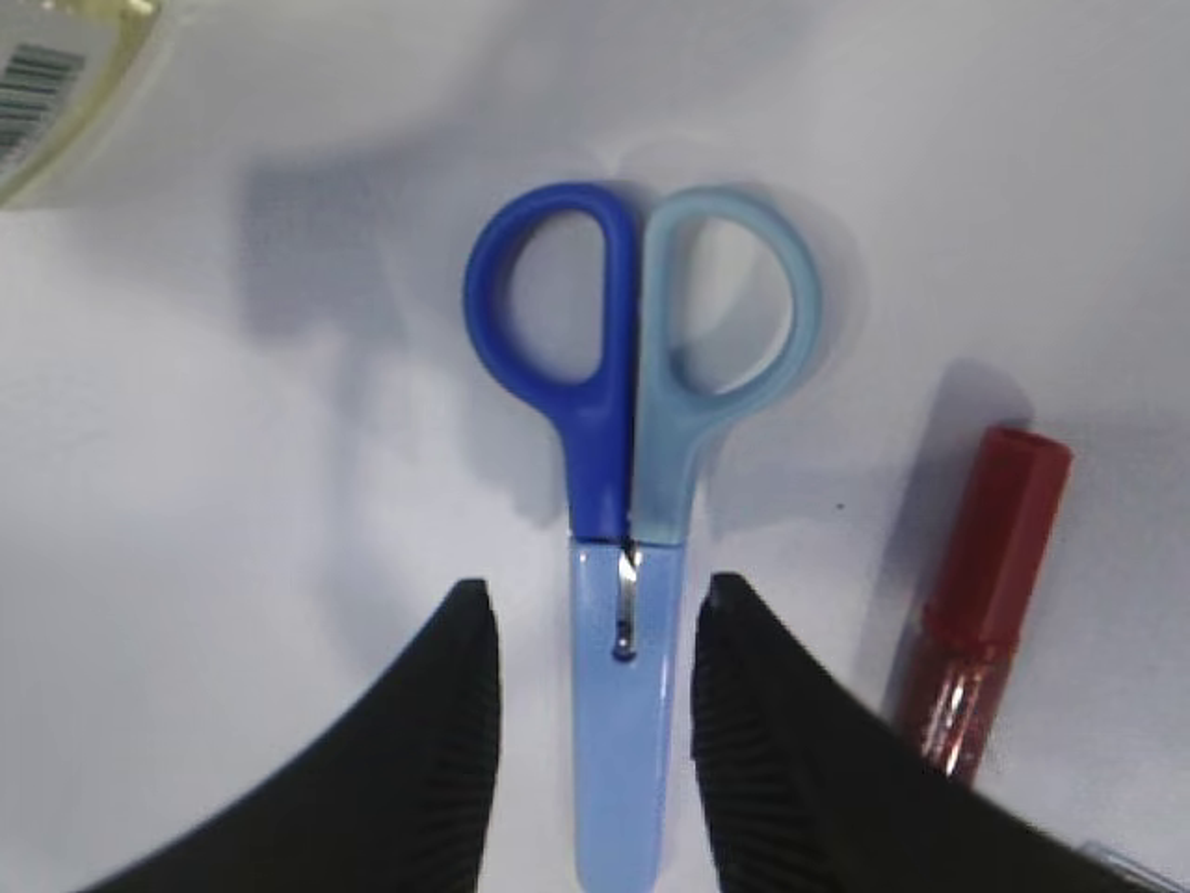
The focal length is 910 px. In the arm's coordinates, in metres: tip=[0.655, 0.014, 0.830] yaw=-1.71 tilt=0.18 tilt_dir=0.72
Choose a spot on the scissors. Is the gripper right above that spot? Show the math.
Scissors: pixel (634, 426)
Where the gripper would land: (606, 531)
Error right in the picture ≈ 0.005 m
Error up in the picture ≈ 0.016 m
Picture right, in the arm's axes = (cos(yaw), sin(yaw)) = (cos(-1.71), sin(-1.71)) = (-0.139, -0.990)
Picture up, in the arm's axes = (-sin(yaw), cos(yaw)) = (0.990, -0.139)
Move = error right × picture right + error up × picture up = 0.005 × (-0.139, -0.990) + 0.016 × (0.990, -0.139) = (0.015, -0.007) m
Target = tip + move = (0.655, 0.014) + (0.015, -0.007) = (0.670, 0.007) m
Distance to move = √(0.015² + (-0.007)²) = 0.017 m
Lined up (within 0.02 m)? 0.017 < 0.02, so yes
